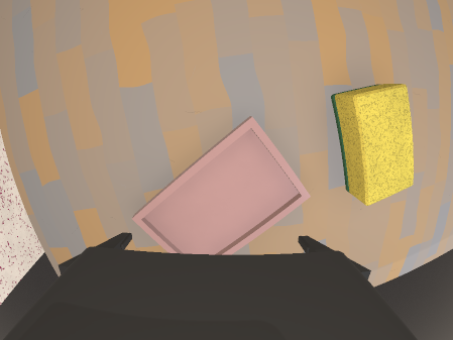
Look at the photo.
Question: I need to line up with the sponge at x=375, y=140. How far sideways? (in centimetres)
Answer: right by 12.5 centimetres

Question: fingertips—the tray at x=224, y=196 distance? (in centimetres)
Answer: 6.8 centimetres

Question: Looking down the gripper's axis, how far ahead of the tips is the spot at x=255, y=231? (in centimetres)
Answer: 6.4 centimetres

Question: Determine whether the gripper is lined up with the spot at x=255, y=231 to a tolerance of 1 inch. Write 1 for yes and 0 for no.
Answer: 0

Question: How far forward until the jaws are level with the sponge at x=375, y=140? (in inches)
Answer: 1.2 inches

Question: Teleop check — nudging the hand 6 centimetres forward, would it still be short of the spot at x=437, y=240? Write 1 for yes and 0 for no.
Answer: 1

